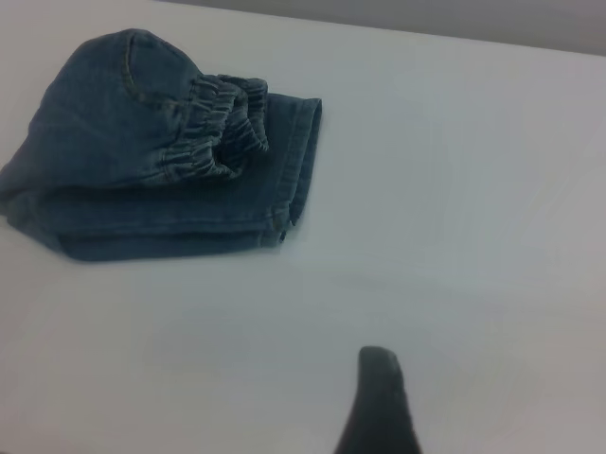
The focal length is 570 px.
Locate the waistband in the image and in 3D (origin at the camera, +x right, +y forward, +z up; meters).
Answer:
[208,129], at (-0.081, 0.525, 0.094)

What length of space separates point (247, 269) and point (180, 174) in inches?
4.14

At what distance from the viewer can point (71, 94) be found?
1.878ft

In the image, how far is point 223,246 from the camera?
1.749 feet

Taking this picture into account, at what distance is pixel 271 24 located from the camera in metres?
0.76

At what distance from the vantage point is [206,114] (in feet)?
1.75

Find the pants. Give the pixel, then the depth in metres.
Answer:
(115, 150), 0.532 metres

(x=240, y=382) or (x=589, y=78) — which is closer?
(x=240, y=382)

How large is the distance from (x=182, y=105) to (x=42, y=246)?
0.614 feet

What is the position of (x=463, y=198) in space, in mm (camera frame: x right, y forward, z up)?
(165, 577, 34)

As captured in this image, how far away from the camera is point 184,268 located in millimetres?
532

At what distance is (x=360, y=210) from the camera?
22.42 inches

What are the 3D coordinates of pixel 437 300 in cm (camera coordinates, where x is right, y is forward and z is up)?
(12.4, 51.1, -6.1)

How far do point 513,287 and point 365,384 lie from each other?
0.17 meters

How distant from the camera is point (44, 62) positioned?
70.2cm

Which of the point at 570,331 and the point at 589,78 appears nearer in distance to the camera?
the point at 570,331

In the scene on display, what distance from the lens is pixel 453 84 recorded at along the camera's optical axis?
2.221 ft

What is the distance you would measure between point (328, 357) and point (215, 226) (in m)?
0.15
